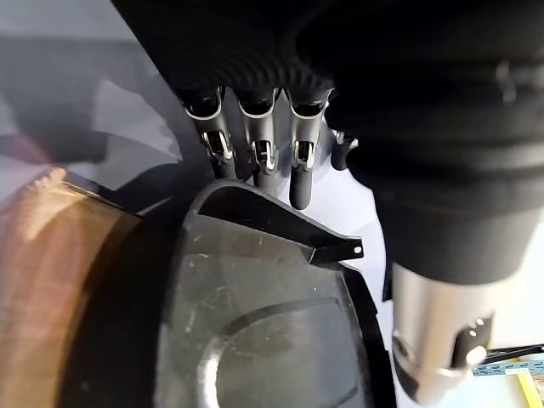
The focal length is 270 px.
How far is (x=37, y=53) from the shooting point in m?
0.081

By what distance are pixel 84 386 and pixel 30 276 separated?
0.115 feet

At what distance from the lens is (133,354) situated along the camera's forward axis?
6.2 cm

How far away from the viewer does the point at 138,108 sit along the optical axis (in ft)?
0.345

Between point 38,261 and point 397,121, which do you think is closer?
point 397,121

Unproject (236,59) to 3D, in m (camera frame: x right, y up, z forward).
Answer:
(-0.010, 0.040, 0.066)

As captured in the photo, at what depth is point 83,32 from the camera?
8.4cm

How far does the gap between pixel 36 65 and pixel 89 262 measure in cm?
6.4

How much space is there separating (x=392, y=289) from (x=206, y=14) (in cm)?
8.8

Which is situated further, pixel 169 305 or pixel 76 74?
pixel 76 74

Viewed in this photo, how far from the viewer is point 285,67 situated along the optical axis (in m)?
0.066

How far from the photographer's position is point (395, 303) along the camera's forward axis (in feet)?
0.278

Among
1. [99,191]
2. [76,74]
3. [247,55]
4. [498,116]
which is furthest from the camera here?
[99,191]

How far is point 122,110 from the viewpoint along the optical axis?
0.335 ft

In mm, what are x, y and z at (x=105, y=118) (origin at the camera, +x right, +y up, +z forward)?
(-65, 38, 101)

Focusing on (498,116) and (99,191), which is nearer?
(498,116)

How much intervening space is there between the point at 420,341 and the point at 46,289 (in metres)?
0.115

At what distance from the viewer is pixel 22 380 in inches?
2.63

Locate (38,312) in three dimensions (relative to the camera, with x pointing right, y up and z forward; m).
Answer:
(-0.067, -0.026, 0.075)

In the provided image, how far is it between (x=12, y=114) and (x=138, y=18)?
60mm

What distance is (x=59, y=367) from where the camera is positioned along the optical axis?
0.238 feet

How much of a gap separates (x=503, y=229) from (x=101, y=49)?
124 mm

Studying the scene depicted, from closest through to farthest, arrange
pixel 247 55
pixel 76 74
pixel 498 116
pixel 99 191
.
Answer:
pixel 498 116
pixel 247 55
pixel 76 74
pixel 99 191
